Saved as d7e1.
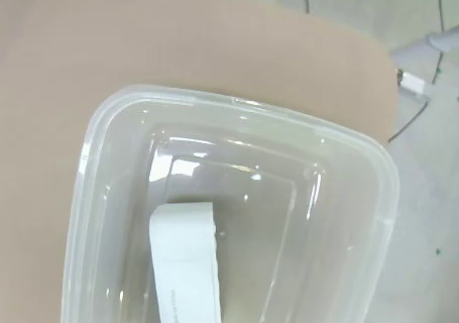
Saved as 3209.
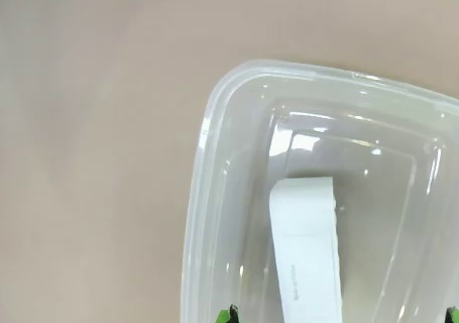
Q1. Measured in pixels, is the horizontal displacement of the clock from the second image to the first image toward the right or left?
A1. left

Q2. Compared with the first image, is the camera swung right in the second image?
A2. no

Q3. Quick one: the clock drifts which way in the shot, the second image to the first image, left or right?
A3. left

